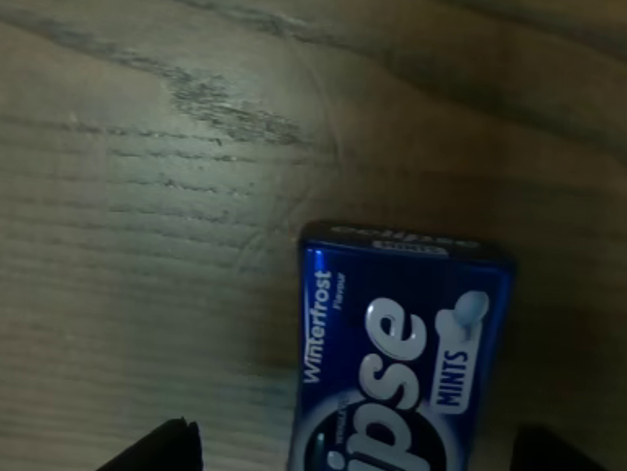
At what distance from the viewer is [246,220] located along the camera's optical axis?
4.55 inches

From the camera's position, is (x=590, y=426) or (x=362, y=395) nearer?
(x=362, y=395)

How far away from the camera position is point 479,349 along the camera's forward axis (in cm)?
9.1

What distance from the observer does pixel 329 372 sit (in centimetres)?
9.4

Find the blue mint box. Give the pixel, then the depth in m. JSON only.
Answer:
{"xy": [391, 403], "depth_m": 0.094}

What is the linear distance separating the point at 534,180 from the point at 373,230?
0.115 ft

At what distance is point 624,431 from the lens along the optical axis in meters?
0.11

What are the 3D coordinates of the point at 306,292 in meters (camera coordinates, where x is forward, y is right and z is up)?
(0.094, -0.001, -0.010)

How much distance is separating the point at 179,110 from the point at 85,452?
8.4cm

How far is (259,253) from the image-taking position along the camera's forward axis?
116 mm

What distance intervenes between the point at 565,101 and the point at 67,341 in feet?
0.39

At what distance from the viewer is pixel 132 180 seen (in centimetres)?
11.7

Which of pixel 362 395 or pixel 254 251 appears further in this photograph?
pixel 254 251

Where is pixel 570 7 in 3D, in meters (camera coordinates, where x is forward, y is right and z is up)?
(0.101, 0.050, 0.044)

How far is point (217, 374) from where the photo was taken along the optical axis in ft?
0.40

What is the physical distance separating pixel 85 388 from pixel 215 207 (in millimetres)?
54

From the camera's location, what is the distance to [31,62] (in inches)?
4.53
